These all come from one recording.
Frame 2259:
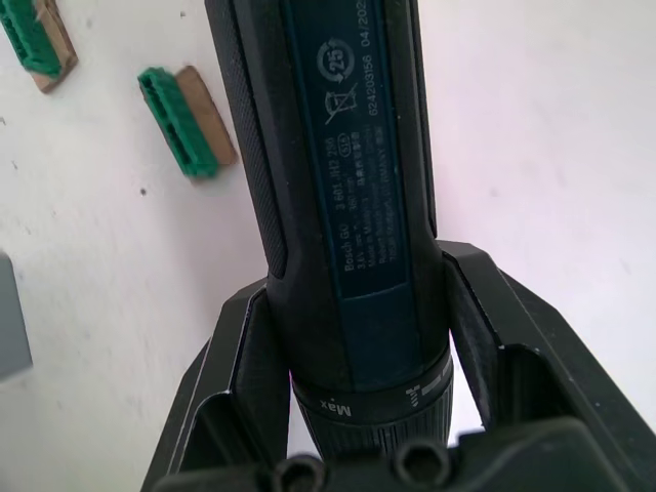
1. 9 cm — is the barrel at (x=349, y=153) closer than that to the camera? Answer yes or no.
yes
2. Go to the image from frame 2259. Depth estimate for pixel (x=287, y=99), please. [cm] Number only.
6.1
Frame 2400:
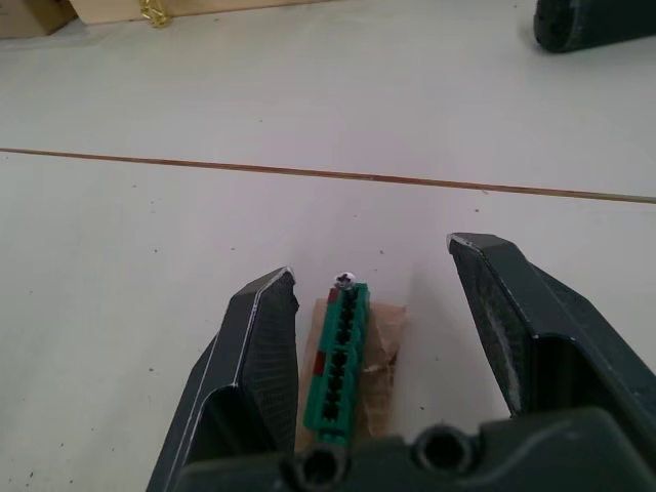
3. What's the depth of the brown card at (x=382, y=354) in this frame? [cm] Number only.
11.3
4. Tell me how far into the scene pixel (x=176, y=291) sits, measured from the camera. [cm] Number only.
14.0
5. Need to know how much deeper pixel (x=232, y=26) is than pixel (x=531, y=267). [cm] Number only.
23.8
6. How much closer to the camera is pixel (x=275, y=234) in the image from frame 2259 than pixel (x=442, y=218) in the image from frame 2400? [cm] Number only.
8.3
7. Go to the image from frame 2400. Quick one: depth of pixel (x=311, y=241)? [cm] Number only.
15.1
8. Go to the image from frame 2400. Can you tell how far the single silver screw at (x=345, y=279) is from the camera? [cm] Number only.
12.1
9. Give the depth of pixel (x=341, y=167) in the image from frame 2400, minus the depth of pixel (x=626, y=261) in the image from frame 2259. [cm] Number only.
5.1
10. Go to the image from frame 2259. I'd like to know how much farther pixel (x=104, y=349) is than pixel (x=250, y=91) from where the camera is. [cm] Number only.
14.1
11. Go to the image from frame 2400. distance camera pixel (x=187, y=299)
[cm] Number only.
13.7
